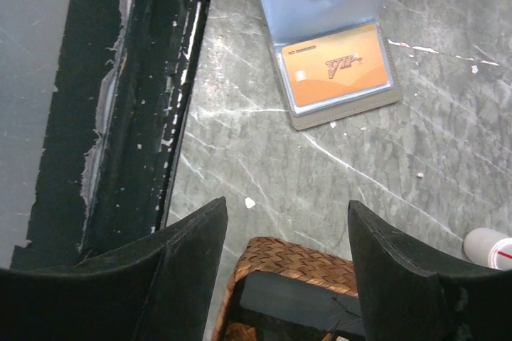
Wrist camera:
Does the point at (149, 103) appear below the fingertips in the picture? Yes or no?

no

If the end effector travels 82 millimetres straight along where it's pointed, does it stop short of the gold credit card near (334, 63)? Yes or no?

yes

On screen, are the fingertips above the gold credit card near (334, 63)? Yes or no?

no

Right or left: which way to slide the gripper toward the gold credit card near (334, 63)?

right

